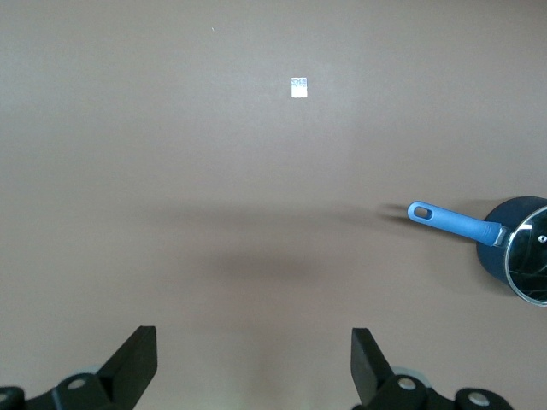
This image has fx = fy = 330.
What is the separation between the fingertips and the small white scrap seen at (299, 83)?
0.449 m.

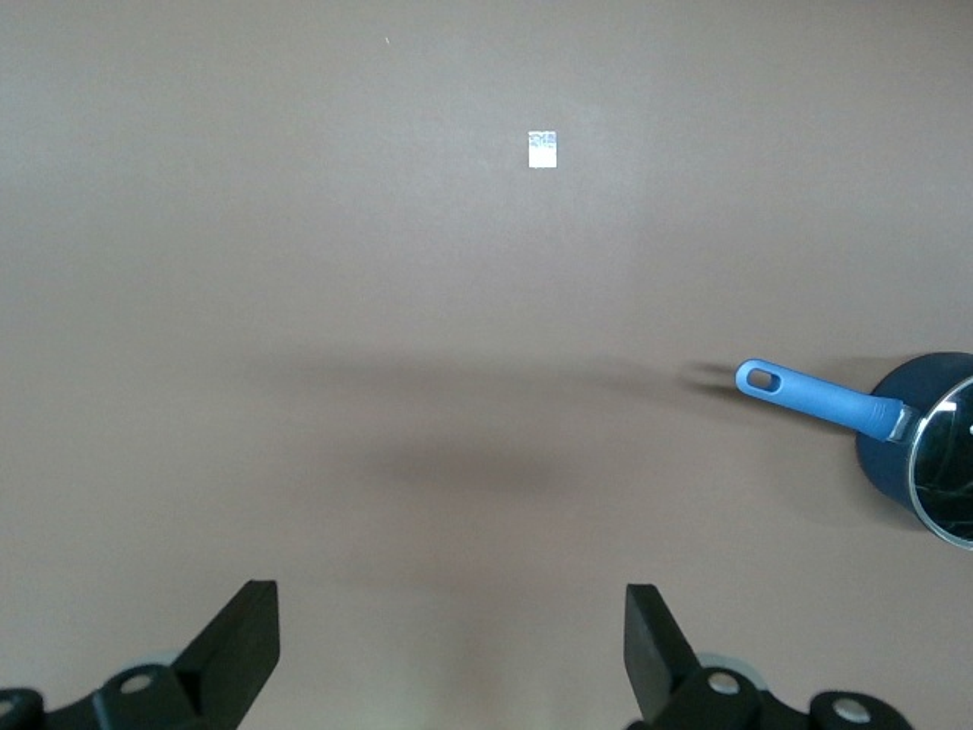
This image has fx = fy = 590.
What is the separation between the fingertips and the small white scrap seen at (541, 143)?
0.443 m.

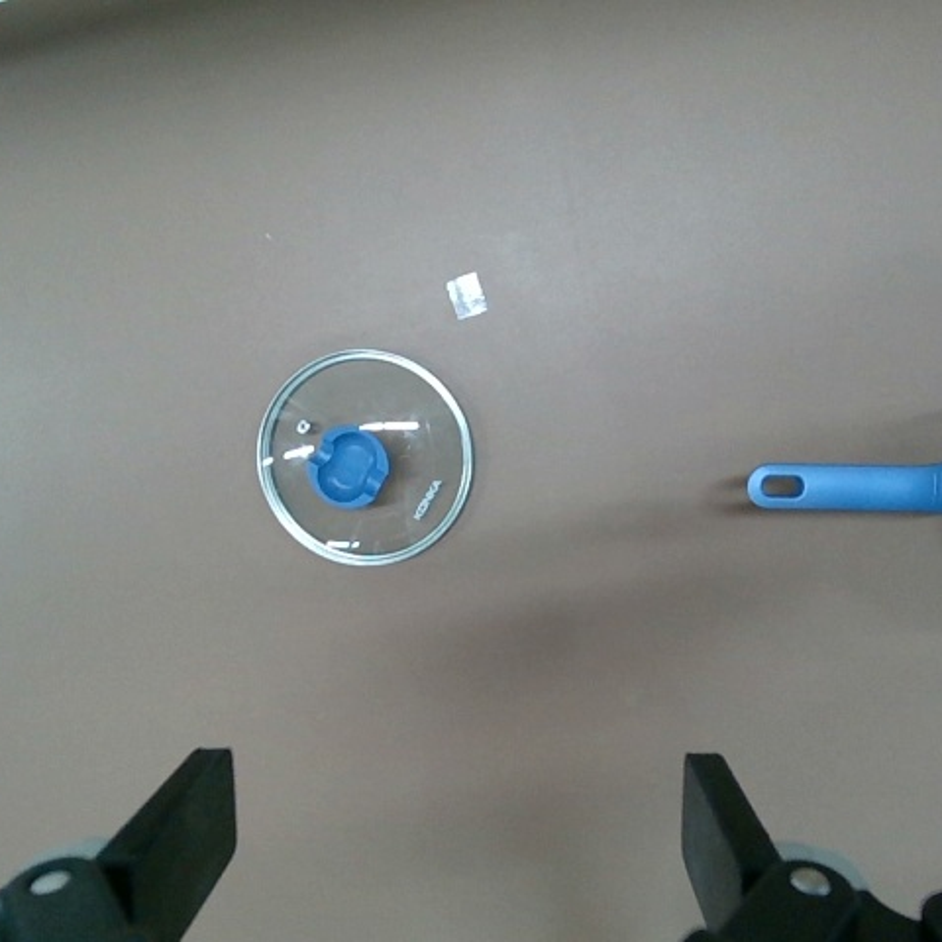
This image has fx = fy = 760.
What is the separation between the fingertips and the blue knob seen at (350, 470)?
0.415 m.

